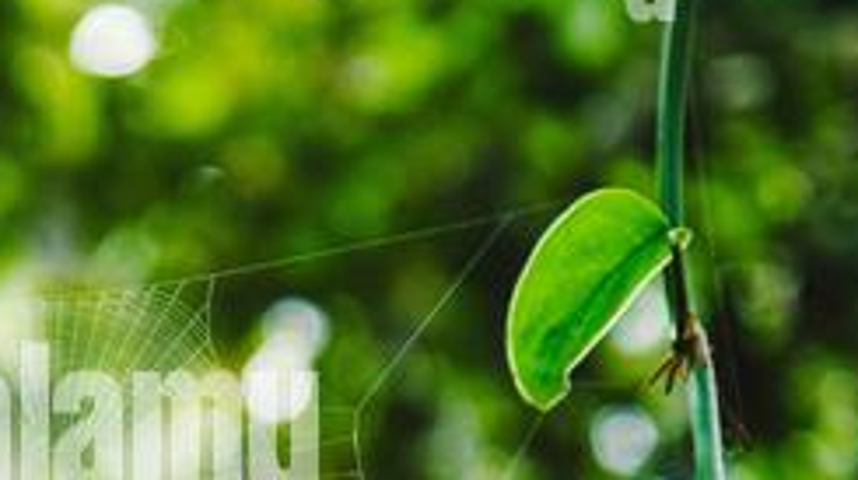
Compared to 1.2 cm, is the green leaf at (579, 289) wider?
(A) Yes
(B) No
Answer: A
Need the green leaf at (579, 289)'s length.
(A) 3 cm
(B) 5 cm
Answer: B
